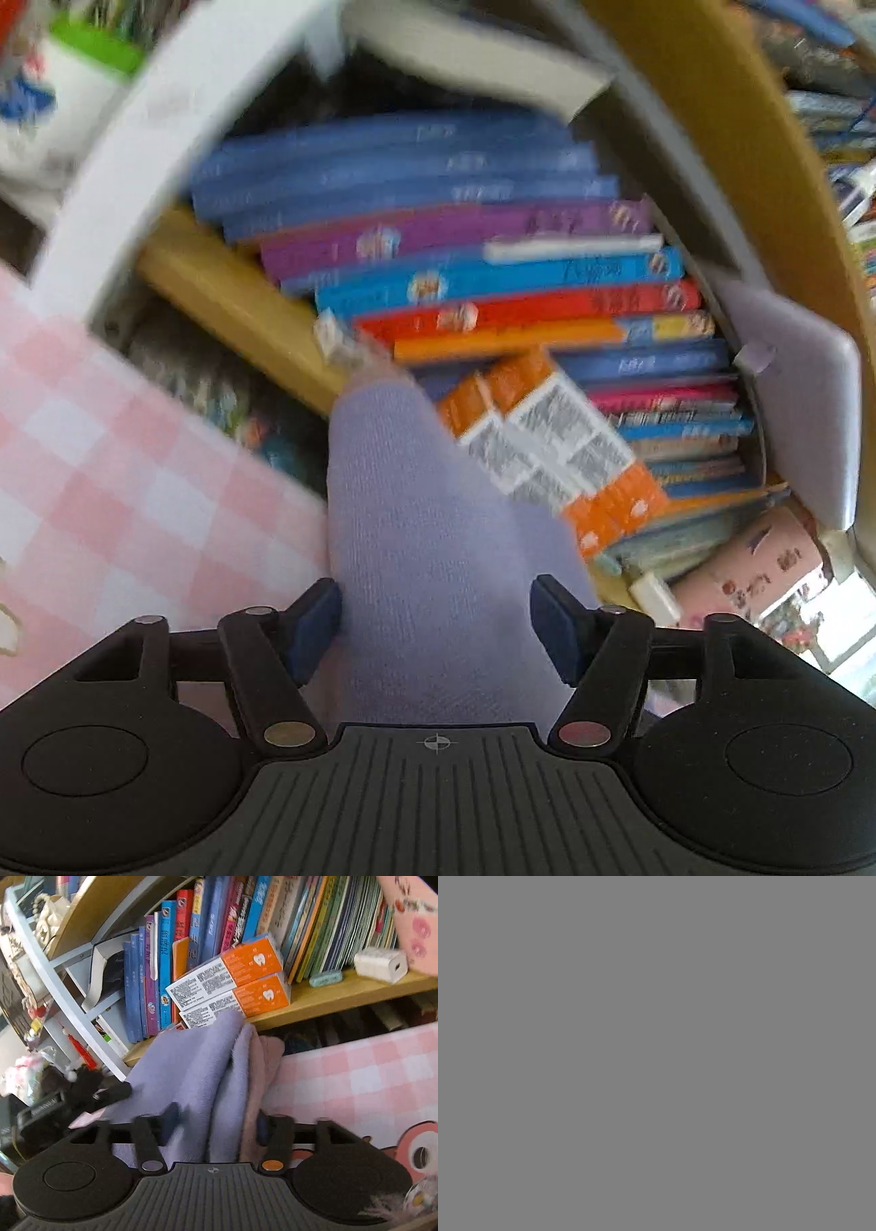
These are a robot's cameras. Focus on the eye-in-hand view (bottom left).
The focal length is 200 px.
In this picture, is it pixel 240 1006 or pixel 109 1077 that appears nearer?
pixel 240 1006

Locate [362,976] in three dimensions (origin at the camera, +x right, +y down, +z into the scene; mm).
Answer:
(164, -89, 164)

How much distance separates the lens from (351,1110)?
0.122m

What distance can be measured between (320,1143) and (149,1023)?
0.379m

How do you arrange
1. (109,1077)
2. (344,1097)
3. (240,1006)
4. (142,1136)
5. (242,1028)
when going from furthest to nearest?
(109,1077) → (240,1006) → (242,1028) → (344,1097) → (142,1136)

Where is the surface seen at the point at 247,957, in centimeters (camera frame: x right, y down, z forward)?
(3.8, -10.6, 19.4)

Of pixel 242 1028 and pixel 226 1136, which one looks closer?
pixel 226 1136

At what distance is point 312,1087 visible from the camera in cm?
16.1

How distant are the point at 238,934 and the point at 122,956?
22.0 cm

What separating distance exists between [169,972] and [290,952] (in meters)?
0.187

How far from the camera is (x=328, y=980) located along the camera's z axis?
195 mm

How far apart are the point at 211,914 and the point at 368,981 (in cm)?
21.0

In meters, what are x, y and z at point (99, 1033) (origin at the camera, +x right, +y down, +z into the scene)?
(-0.225, -0.050, 0.366)

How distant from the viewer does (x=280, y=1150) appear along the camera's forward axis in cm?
6.5

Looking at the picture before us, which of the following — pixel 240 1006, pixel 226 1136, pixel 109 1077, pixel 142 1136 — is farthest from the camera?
pixel 109 1077

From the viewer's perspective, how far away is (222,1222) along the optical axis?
3.4 centimetres

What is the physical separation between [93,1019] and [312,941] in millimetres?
399

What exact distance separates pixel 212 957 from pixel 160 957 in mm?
101

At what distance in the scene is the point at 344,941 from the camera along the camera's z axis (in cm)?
17.3

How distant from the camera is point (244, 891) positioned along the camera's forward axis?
182mm

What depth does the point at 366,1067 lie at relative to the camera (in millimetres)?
138

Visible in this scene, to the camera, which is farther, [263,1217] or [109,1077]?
[109,1077]

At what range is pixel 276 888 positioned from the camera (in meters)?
0.168
